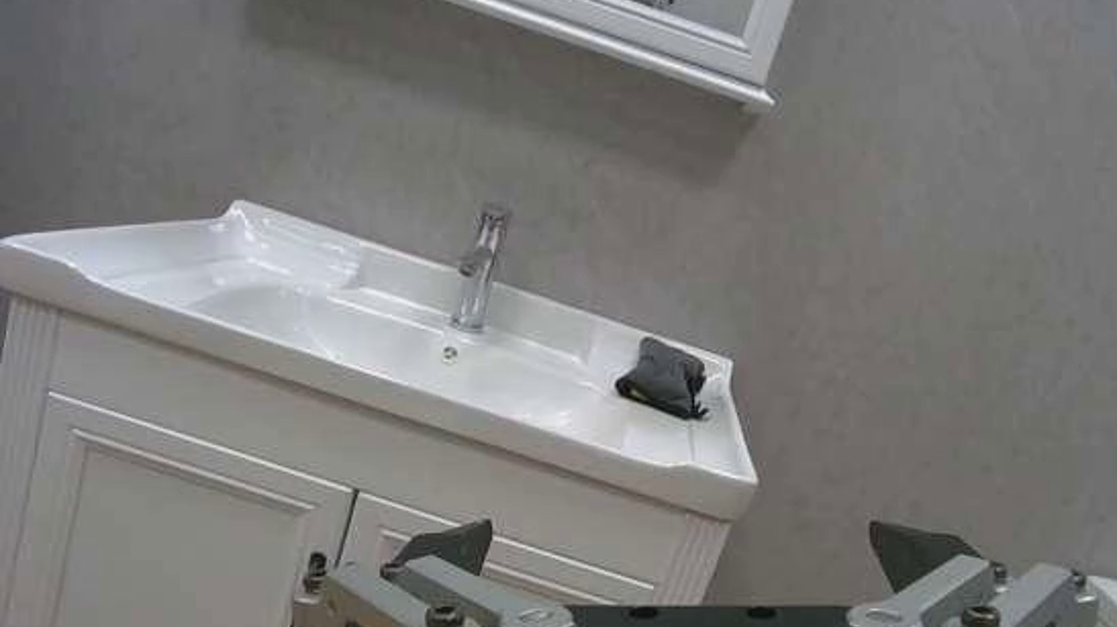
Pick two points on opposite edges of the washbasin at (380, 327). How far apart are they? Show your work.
Physical size: about 77.8 cm
Edges: (79, 231), (744, 443)
Apparent size = sqrt((744 - 79)^2 + (443 - 231)^2) = 698 px
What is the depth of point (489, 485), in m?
0.785
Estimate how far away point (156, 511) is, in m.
0.818
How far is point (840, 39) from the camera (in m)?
1.119
